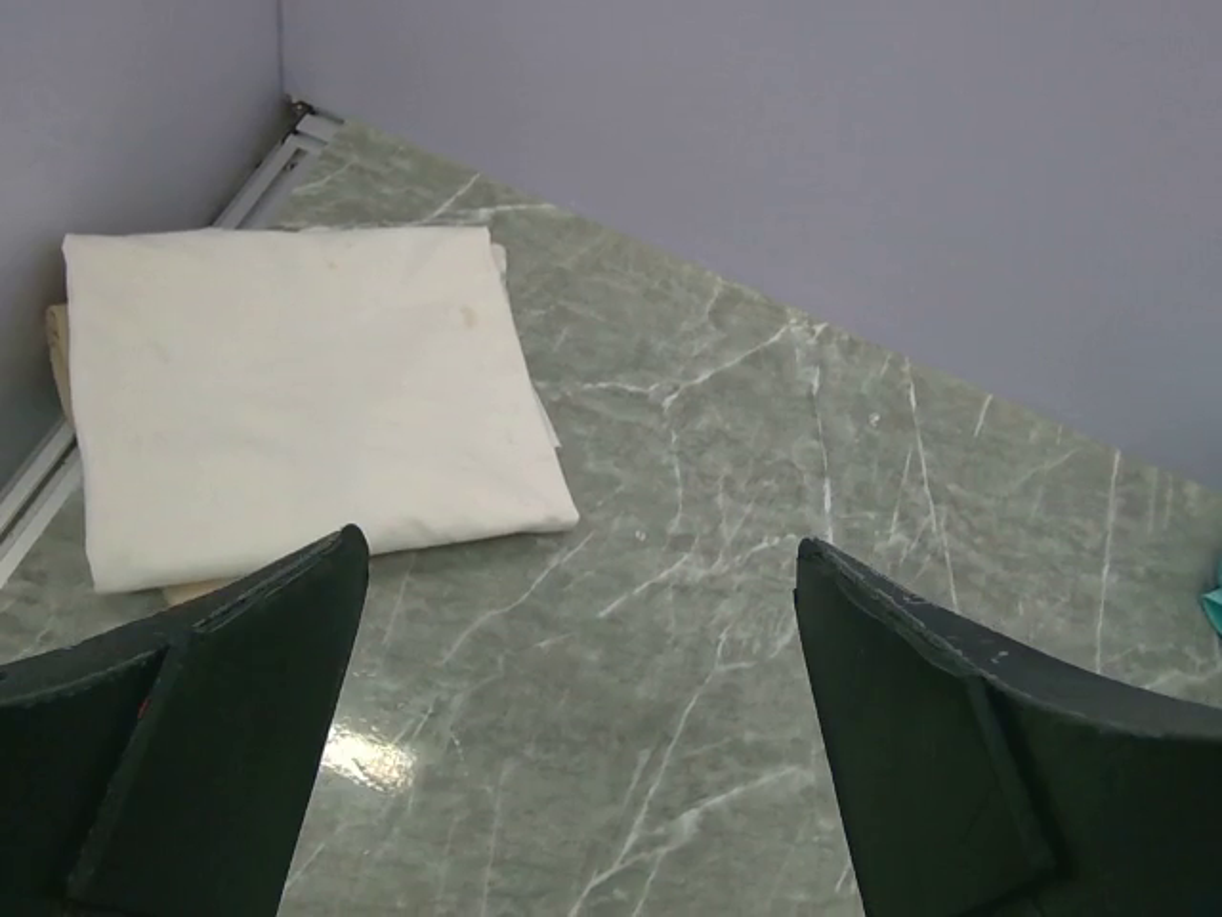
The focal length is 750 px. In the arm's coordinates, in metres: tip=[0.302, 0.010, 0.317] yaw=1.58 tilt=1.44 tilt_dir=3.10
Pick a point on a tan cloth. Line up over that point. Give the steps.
Tan cloth: pixel (58, 316)
Where the gripper would land: (413, 777)
Gap right in the image ≈ -0.232 m
Gap up in the image ≈ 0.218 m
Image right, in the arm's axes = (cos(yaw), sin(yaw)) = (cos(1.58), sin(1.58)) = (-0.009, 1.000)
Image up, in the arm's axes = (-sin(yaw), cos(yaw)) = (-1.000, -0.009)
Move = gap right × image right + gap up × image up = -0.232 × (-0.009, 1.000) + 0.218 × (-1.000, -0.009) = (-0.216, -0.234) m
Target = tip + move = (0.302, 0.010) + (-0.216, -0.234) = (0.086, -0.224) m
Length of the move = √((-0.216)² + (-0.234)²) = 0.318 m
Lined up already (within 0.02 m)? 0.318 ≥ 0.02, so no
